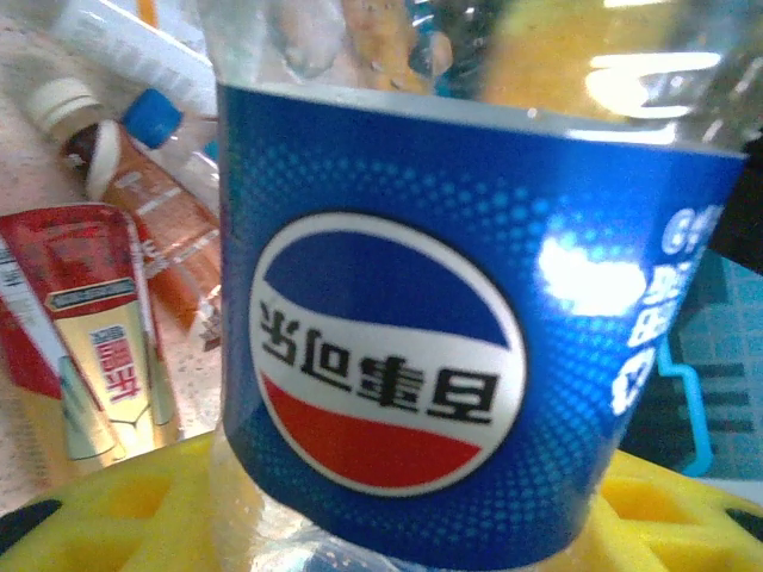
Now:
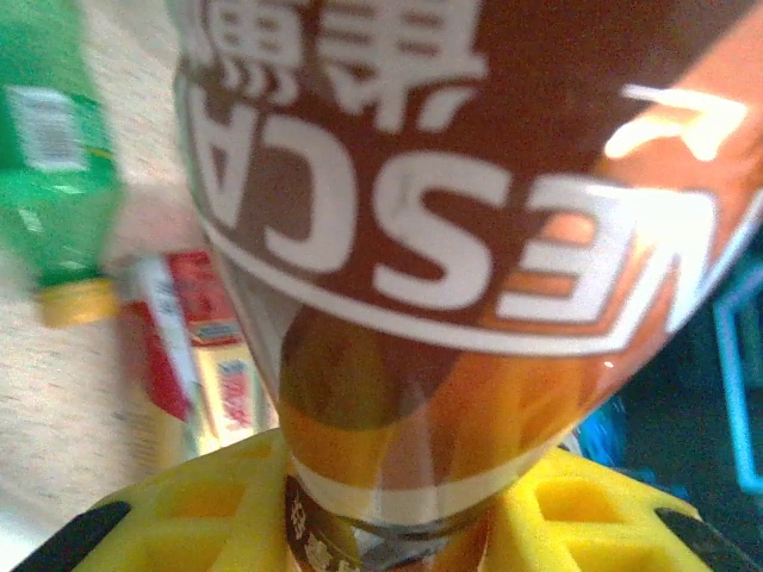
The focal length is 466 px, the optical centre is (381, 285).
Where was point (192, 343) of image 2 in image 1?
[50, 315]
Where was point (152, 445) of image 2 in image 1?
[29, 430]
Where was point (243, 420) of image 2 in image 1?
[131, 387]
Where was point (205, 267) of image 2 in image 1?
[52, 229]
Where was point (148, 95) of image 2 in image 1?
out of view
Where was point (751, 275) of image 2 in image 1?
hidden
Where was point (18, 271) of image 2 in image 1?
out of view
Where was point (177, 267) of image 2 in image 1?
[13, 232]
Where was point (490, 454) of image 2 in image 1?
moved
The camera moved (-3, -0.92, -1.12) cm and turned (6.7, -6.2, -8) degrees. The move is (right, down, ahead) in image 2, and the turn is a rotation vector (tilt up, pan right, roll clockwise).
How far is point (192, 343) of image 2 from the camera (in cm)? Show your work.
In image 1: (50, 315)
Lens distortion: small
Without the rotation = (50, 315) rotated by (-6.7, 6.2, 8) degrees = (114, 326)
Parallax in x = 114 − 192 = -78 px
Pixels from centre = 114 − 381 = -267 px
Depth = (focal length × move right − pixels from centre × move ahead) / parallax = (466 × (-3) − (-267) × (-1.12)) / (-78) = (-1398 − 299.04) / (-78) = -1697.04 / (-78) = 21.8 cm
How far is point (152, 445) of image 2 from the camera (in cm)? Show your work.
In image 1: (29, 430)
Lens distortion: small
Without the rotation = (29, 430) rotated by (-6.7, 6.2, 8) degrees = (72, 433)
Parallax in x = 72 − 152 = -80 px
Pixels from centre = 72 − 381 = -309 px
Depth = (focal length × move right − pixels from centre × move ahead) / parallax = (466 × (-3) − (-309) × (-1.12)) / (-80) = (-1398 − 346.08) / (-80) = -1744.08 / (-80) = 21.8 cm
